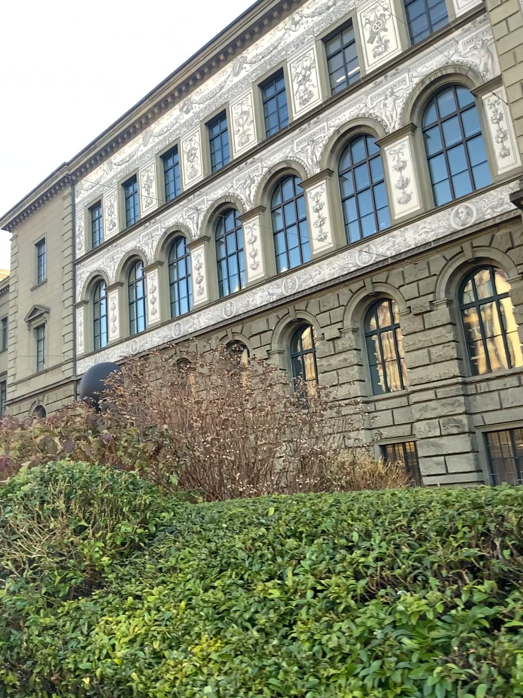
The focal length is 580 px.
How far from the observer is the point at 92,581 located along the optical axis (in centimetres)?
400

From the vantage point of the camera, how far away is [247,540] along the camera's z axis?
3744 millimetres

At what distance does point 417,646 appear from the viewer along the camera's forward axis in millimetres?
2277

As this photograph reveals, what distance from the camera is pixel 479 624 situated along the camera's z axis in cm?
228

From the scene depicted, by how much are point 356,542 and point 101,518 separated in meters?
2.23

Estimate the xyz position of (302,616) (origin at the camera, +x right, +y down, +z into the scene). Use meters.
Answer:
(0.20, 1.29, 2.72)

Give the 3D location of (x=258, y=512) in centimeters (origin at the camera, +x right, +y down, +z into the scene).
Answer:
(-1, 123, 416)

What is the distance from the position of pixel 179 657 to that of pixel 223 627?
252mm

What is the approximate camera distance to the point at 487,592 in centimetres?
244

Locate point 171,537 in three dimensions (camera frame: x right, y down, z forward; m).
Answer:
(-0.65, 1.43, 4.24)

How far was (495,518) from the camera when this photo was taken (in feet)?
9.96

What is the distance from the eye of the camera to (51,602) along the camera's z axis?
3.86 metres

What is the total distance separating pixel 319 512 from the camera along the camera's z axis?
3.87 meters

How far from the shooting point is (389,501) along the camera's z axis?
3744 mm

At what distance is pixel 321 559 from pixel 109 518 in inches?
82.4
